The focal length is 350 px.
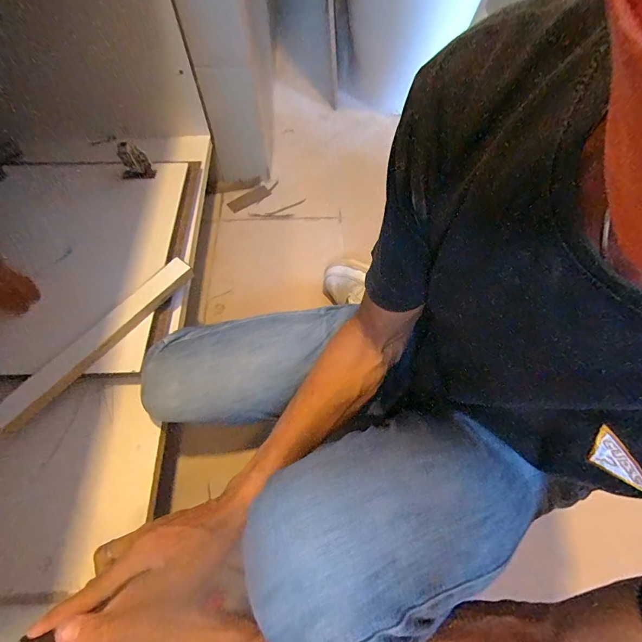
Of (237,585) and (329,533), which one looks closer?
(329,533)

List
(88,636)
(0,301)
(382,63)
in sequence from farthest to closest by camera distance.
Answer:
(382,63)
(0,301)
(88,636)

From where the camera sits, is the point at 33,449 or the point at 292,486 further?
the point at 33,449

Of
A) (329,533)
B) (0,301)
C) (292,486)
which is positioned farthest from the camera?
(0,301)

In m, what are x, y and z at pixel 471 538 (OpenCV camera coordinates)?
(0.102, 0.147, 0.239)

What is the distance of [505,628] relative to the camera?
27.8 cm

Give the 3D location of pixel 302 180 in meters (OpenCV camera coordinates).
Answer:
(-0.053, -0.397, 0.999)

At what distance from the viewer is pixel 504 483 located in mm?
284

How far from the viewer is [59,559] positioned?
0.449m

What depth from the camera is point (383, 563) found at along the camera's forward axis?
0.194m

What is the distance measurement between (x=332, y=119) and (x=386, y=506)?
43.88 inches

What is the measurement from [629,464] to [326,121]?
3.645 ft

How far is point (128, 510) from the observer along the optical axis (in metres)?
0.478

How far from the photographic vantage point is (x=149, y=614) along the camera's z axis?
0.283 metres

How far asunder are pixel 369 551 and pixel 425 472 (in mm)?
71

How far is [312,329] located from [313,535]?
29.1 cm

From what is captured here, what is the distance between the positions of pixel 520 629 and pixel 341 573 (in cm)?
19.8

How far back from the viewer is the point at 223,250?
82.6 centimetres

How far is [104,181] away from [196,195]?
16.5cm

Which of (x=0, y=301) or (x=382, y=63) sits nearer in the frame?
(x=0, y=301)

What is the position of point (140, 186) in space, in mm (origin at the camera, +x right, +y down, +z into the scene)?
(-359, -268, 705)

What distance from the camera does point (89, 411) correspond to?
1.667 ft

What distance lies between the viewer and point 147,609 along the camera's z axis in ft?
0.935
